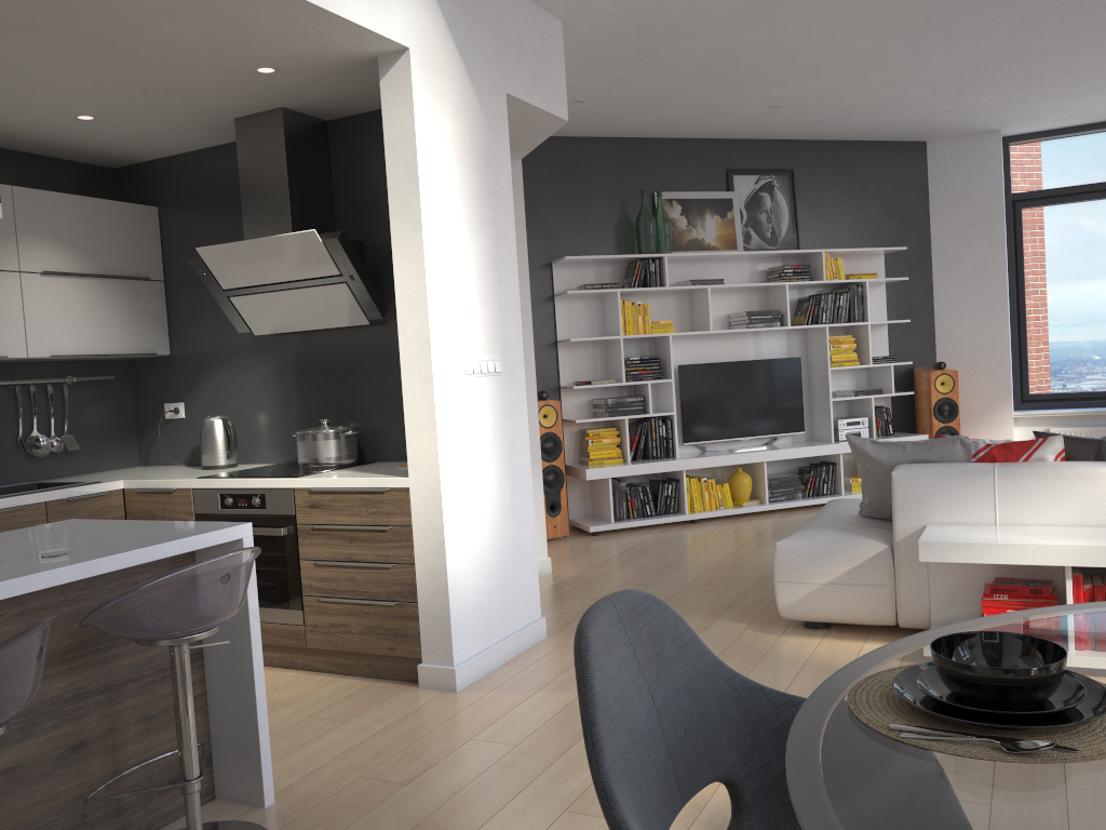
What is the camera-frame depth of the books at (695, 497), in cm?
740.0
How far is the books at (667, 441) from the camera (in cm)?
744.3
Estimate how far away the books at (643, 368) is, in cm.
735.8
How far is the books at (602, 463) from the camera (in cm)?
728.7
